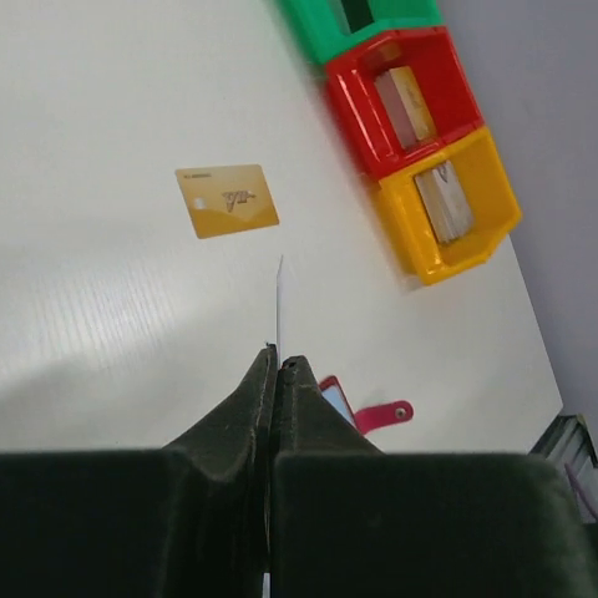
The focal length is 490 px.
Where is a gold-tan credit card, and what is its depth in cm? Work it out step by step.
Location: (227, 198)
Endpoints: (221, 166), (233, 231)
Size in the image = sqrt((233 - 221)**2 + (231 - 166)**2) = 66 px
Physical size ~ 5.3 cm
Distance = focal length * physical size / size in the image = 490 * 5.3 / 66 = 39.3 cm
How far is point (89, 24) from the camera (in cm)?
32.9
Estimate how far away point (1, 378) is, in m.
0.252
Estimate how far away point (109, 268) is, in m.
0.304
